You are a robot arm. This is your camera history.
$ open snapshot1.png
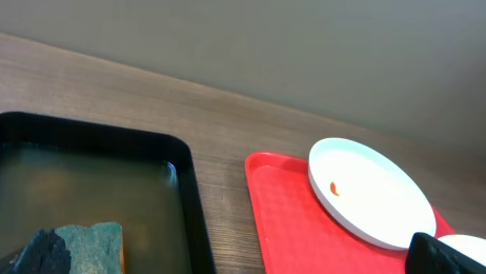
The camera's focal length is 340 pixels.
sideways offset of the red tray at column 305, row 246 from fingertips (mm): 71 to the right
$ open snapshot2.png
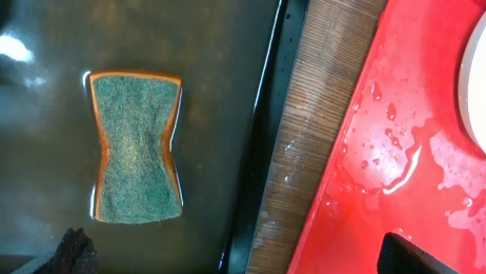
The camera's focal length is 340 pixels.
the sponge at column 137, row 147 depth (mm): 202
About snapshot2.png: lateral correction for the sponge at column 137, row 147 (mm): 59 to the left
